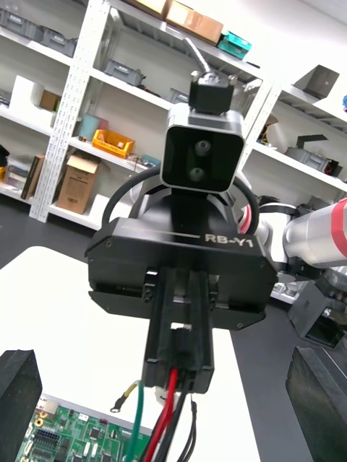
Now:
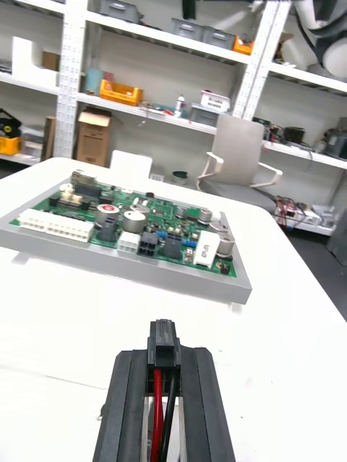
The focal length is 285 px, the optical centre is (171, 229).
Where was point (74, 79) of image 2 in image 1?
[69, 124]
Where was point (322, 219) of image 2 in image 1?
[286, 288]
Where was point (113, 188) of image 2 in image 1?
[71, 412]
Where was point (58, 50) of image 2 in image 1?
[59, 92]
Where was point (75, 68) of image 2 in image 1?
[72, 116]
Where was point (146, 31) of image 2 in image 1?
[145, 95]
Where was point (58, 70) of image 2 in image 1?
[55, 111]
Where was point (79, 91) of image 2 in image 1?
[72, 135]
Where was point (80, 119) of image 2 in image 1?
[69, 162]
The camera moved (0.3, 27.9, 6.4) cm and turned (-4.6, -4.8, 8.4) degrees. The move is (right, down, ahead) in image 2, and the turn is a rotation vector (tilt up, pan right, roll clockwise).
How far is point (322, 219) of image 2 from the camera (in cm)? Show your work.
In image 1: (286, 288)
Lens distortion: small
Without the rotation = (286, 288) rotated by (4.6, 4.8, -8.4) degrees = (319, 247)
Disparity in y = 247 - 219 = 28 px
Pixels from centre = 247 - 229 = 18 px
Depth = (focal length * move down - pixels from centre * move ahead) / disparity = (285 * 27.9 - 18 * 6.4) / 28 = (7951.5 - 115.2) / 28 = 7836.3 / 28 = 279.9 cm
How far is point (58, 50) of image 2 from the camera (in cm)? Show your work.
In image 1: (59, 92)
Lens distortion: too large to triangulate
Depth ≈ 260.7 cm
